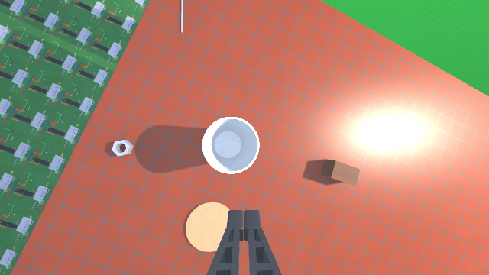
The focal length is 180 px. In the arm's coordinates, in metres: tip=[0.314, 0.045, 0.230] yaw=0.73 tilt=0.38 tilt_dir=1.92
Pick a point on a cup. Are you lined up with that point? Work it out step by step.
Cup: pixel (231, 145)
Going straight down, the gripper lands at: (227, 169)
Gap right in the picture ≈ 0.008 m
Gap up in the picture ≈ 0.048 m
Picture right, in the arm's axes = (cos(yaw), sin(yaw)) = (cos(0.73), sin(0.73)) = (0.745, 0.667)
Picture up, in the arm's axes = (-sin(yaw), cos(yaw)) = (-0.667, 0.745)
Move = gap right · picture right + gap up · picture up = 0.008 · (0.745, 0.667) + 0.048 · (-0.667, 0.745) = (-0.026, 0.041) m
New position = tip + move = (0.314, 0.045) + (-0.026, 0.041) = (0.288, 0.086) m
Distance to move = √((-0.026)² + 0.041²) = 0.049 m
Lined up (within 0.02 m)? 0.049 ≥ 0.02, so no
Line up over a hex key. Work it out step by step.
Hex key: pixel (182, 16)
Going straight down, the gripper lands at: (227, 169)
Gap right in the picture ≈ -0.085 m
Gap up in the picture ≈ 0.295 m
Picture right, in the arm's axes = (cos(yaw), sin(yaw)) = (cos(0.73), sin(0.73)) = (0.745, 0.667)
Picture up, in the arm's axes = (-sin(yaw), cos(yaw)) = (-0.667, 0.745)
Move = gap right · picture right + gap up · picture up = -0.085 · (0.745, 0.667) + 0.295 · (-0.667, 0.745) = (-0.260, 0.163) m
New position = tip + move = (0.314, 0.045) + (-0.260, 0.163) = (0.054, 0.208) m
Distance to move = √((-0.260)² + 0.163²) = 0.307 m
Lined up before moving (within 0.02 m)? 0.307 ≥ 0.02, so no
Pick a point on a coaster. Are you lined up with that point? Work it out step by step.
Coaster: pixel (207, 225)
Going straight down, the gripper lands at: (227, 169)
Gap right in the picture ≈ -0.038 m
Gap up in the picture ≈ -0.102 m
Picture right, in the arm's axes = (cos(yaw), sin(yaw)) = (cos(0.73), sin(0.73)) = (0.745, 0.667)
Picture up, in the arm's axes = (-sin(yaw), cos(yaw)) = (-0.667, 0.745)
Move = gap right · picture right + gap up · picture up = -0.038 · (0.745, 0.667) + (-0.102) · (-0.667, 0.745) = (0.040, -0.101) m
New position = tip + move = (0.314, 0.045) + (0.040, -0.101) = (0.354, -0.056) m
Distance to move = √(0.040² + (-0.101)²) = 0.109 m
Lined up (within 0.02 m)? 0.109 ≥ 0.02, so no
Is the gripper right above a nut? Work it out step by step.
Nut: pixel (118, 150)
Going straight down, the gripper lands at: (227, 169)
Gap right in the picture ≈ -0.191 m
Gap up in the picture ≈ 0.042 m
Picture right, in the arm's axes = (cos(yaw), sin(yaw)) = (cos(0.73), sin(0.73)) = (0.745, 0.667)
Picture up, in the arm's axes = (-sin(yaw), cos(yaw)) = (-0.667, 0.745)
Move = gap right · picture right + gap up · picture up = -0.191 · (0.745, 0.667) + 0.042 · (-0.667, 0.745) = (-0.170, -0.096) m
New position = tip + move = (0.314, 0.045) + (-0.170, -0.096) = (0.144, -0.051) m
Distance to move = √((-0.170)² + (-0.096)²) = 0.195 m
Lined up (within 0.02 m)? 0.195 ≥ 0.02, so no
